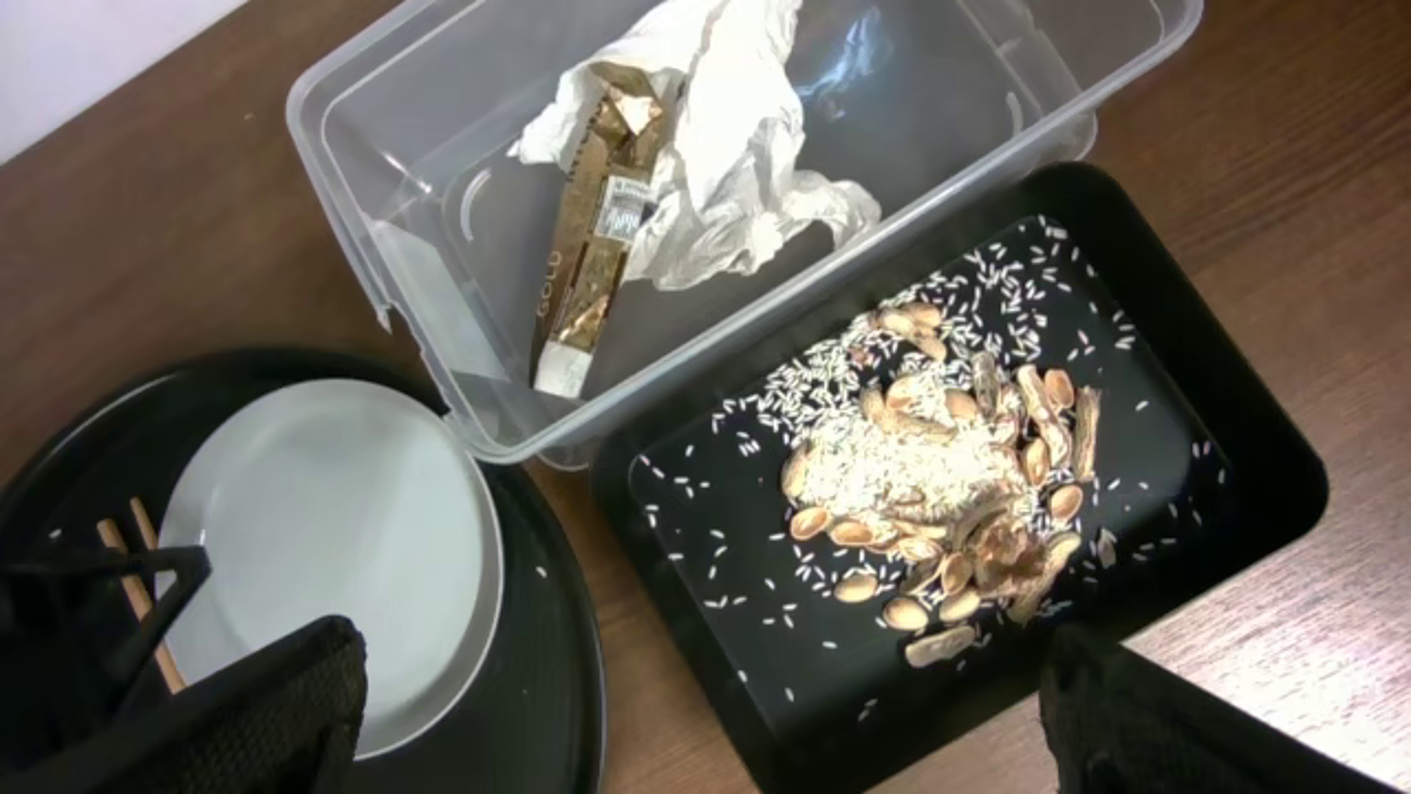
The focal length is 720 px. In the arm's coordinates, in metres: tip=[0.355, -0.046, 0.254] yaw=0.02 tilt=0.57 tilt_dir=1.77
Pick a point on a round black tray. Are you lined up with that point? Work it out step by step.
Round black tray: at (516, 739)
Where the gripper would land: (761, 536)
Error right in the image ≈ -0.122 m
Error up in the image ≈ -0.102 m
Image right, in the arm's axes = (cos(yaw), sin(yaw)) = (cos(0.02), sin(0.02)) = (1.000, 0.020)
Image up, in the arm's axes = (-sin(yaw), cos(yaw)) = (-0.020, 1.000)
Move = error right * image right + error up * image up = -0.122 * (1.000, 0.020) + (-0.102) * (-0.020, 1.000) = (-0.120, -0.104) m
Goal = tip + move = (0.355, -0.046) + (-0.120, -0.104) = (0.235, -0.150) m
Distance to move = sqrt((-0.120)^2 + (-0.104)^2) = 0.159 m
Lined up (within 0.02 m)? 0.159 >= 0.02, so no
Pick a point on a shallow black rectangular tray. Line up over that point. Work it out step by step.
Shallow black rectangular tray: at (834, 715)
Where the gripper would land: (761, 536)
Error right in the image ≈ 0.033 m
Error up in the image ≈ -0.084 m
Image right, in the arm's axes = (cos(yaw), sin(yaw)) = (cos(0.02), sin(0.02)) = (1.000, 0.020)
Image up, in the arm's axes = (-sin(yaw), cos(yaw)) = (-0.020, 1.000)
Move = error right * image right + error up * image up = 0.033 * (1.000, 0.020) + (-0.084) * (-0.020, 1.000) = (0.035, -0.083) m
Goal = tip + move = (0.355, -0.046) + (0.035, -0.083) = (0.390, -0.129) m
Distance to move = sqrt(0.035^2 + (-0.083)^2) = 0.090 m
Already lined up (within 0.02 m)? 0.090 >= 0.02, so no
